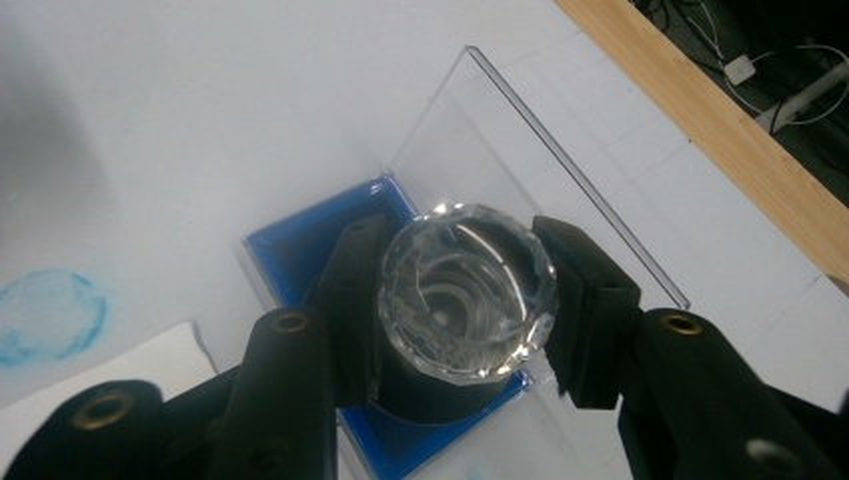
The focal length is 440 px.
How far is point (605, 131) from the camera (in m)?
0.306
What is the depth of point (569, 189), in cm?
28.0
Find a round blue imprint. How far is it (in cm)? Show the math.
Pixel: (55, 305)
Opposite edges: (54, 271), (54, 359)
Apparent span = 359 - 271 = 88 px
Real span ≈ 4.2 cm
Distance from the camera = focal length * real span / apparent span = 440 * 4.2 / 88 = 21.0 cm
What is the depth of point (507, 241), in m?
0.087
